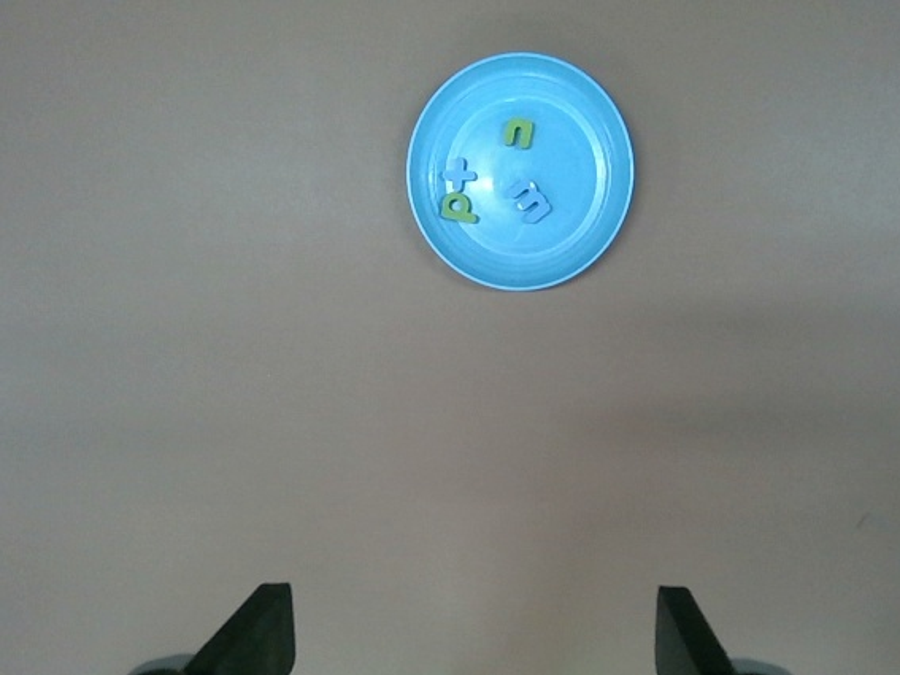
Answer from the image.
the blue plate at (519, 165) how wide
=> around 19.9 cm
